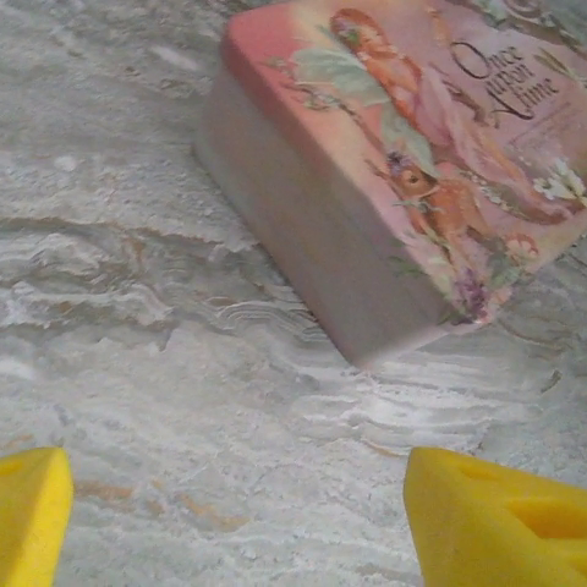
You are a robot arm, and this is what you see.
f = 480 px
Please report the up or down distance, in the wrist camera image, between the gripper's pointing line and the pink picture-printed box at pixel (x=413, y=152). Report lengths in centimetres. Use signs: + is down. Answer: -3.6
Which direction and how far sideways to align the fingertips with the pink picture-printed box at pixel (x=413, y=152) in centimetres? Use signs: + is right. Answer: 8.1
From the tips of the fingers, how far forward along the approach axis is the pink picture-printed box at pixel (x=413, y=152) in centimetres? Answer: 16.0
